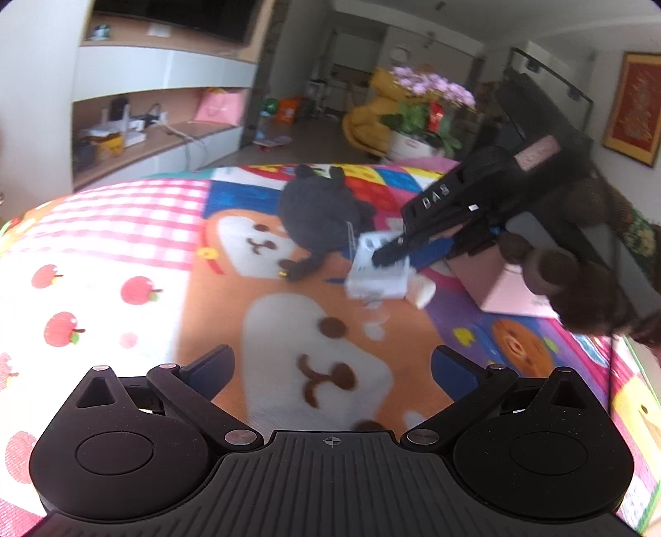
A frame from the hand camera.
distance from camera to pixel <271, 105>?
264.3 centimeters
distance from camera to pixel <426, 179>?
65.7 centimeters
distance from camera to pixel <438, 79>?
110.2 centimeters
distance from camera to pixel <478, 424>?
6.1 centimeters
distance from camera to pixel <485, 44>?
379.3 centimeters
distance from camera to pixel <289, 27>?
287.8 centimeters
